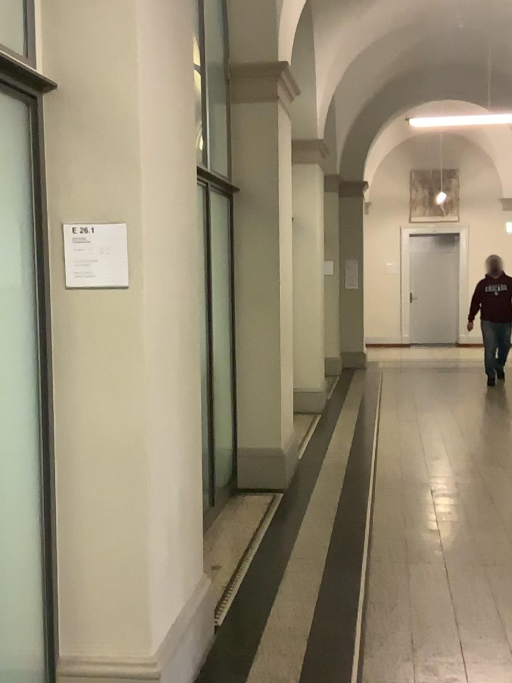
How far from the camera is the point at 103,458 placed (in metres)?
2.97

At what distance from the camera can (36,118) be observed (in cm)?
294

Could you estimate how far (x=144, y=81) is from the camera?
288 centimetres

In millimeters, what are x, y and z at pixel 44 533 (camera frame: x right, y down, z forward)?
(-708, 645, 3009)

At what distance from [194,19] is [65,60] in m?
0.83

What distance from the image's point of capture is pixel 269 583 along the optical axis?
14.6ft

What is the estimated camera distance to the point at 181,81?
11.3 feet

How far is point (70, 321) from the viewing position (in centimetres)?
295

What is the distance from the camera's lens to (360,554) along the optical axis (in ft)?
15.9

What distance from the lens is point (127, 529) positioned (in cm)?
297

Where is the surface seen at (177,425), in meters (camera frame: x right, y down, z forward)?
(-0.29, 0.32, 3.35)

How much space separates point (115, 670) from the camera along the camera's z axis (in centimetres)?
299

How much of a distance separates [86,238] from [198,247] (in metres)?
0.76

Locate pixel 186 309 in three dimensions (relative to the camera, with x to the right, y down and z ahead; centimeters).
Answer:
(-27, -13, 347)
